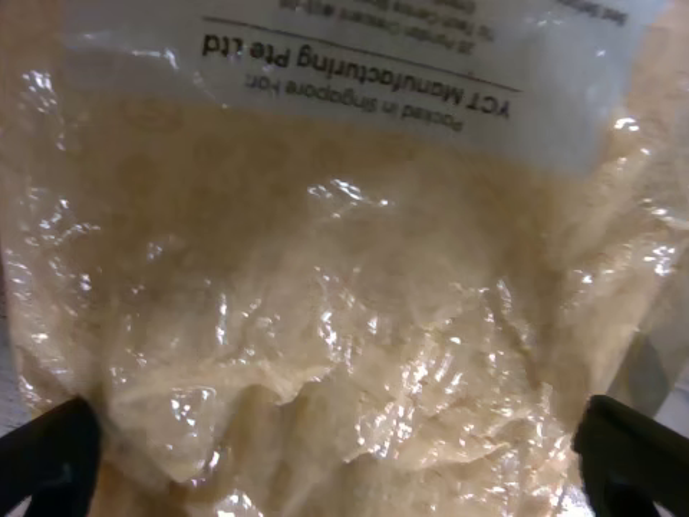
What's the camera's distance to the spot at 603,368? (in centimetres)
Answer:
Approximately 10.7 centimeters
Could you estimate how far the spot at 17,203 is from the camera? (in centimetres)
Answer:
Approximately 9.7 centimeters
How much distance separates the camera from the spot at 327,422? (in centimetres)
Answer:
Approximately 10.8 centimeters
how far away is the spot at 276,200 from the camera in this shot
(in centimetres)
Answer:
Approximately 9.7 centimeters
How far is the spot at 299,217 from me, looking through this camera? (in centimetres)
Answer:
Approximately 9.8 centimeters
